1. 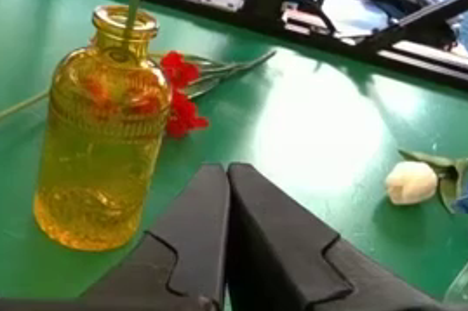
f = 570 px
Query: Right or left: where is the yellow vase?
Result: Left.
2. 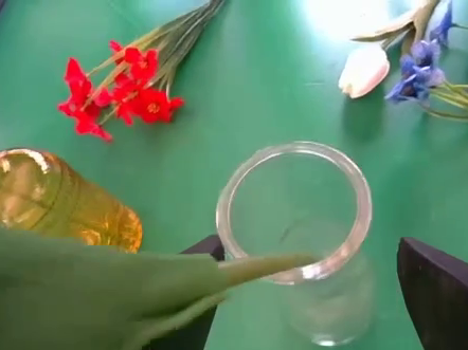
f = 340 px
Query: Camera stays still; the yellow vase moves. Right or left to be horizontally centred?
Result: Right.
